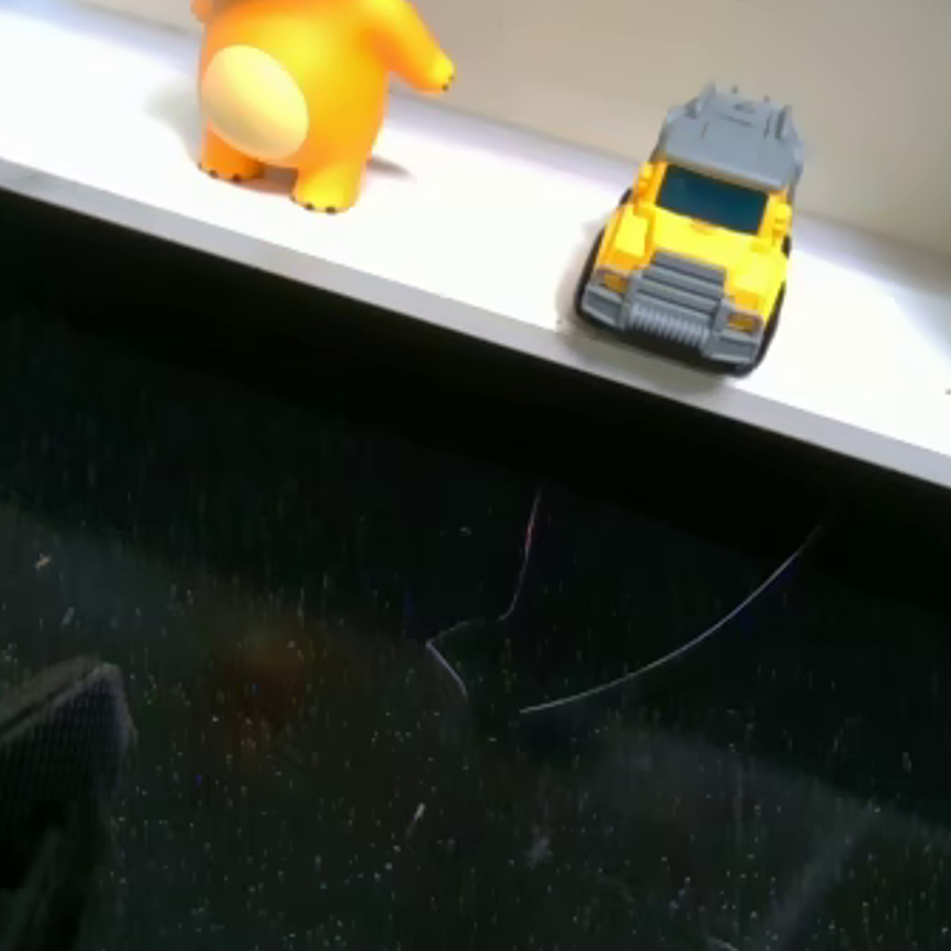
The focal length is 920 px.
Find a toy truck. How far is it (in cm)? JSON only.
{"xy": [679, 290], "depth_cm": 26.5}
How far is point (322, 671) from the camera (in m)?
0.287
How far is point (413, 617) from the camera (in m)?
0.313
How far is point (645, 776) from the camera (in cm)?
27.8
